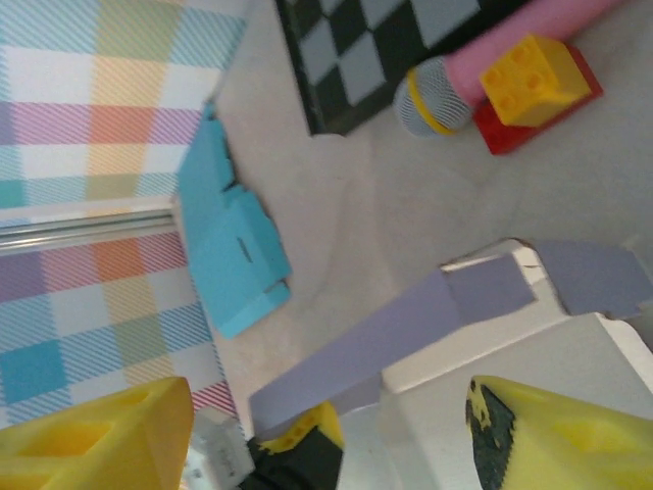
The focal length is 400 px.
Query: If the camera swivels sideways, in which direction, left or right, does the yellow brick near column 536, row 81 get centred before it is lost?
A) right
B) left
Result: A
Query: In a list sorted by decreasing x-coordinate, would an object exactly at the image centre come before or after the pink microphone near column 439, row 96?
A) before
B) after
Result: B
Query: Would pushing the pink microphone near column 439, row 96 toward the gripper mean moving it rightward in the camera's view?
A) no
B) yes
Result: A
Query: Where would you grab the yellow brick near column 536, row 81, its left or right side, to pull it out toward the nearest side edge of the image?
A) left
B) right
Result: B
